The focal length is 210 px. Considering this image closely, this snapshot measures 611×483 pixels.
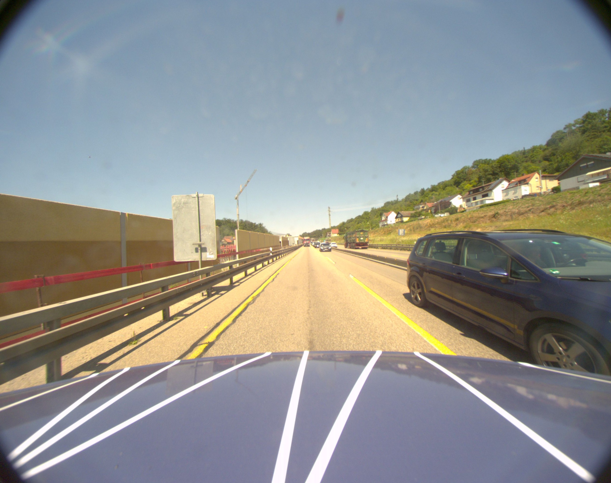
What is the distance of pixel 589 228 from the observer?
21.7 meters

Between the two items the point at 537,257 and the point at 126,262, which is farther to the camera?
the point at 126,262

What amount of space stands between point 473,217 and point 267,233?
179ft

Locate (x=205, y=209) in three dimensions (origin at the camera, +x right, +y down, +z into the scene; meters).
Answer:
(-3.08, -1.04, 6.53)

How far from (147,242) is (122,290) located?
2.57 metres

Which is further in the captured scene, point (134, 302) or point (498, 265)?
point (498, 265)

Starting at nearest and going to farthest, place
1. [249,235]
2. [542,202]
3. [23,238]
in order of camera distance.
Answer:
[23,238] → [249,235] → [542,202]

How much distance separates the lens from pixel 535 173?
210 feet

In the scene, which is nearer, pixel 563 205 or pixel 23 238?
pixel 23 238

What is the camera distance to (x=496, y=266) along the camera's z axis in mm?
4189

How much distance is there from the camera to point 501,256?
170 inches

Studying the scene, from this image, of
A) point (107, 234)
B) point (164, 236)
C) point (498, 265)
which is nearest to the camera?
point (498, 265)

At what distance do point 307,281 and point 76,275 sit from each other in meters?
8.11

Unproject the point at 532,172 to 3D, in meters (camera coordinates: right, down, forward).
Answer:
(68.00, -21.26, 64.52)

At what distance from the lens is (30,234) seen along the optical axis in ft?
20.3

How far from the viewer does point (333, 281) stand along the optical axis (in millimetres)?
8865

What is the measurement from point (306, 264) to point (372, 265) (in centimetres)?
467

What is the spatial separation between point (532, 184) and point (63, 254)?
9596cm

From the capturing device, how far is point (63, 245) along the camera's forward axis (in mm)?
6986

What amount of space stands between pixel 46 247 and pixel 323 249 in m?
30.5

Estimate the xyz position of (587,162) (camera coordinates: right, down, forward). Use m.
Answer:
(66.00, -19.05, 50.46)

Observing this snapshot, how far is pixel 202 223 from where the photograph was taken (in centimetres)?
657

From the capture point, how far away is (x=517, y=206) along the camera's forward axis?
4771 centimetres
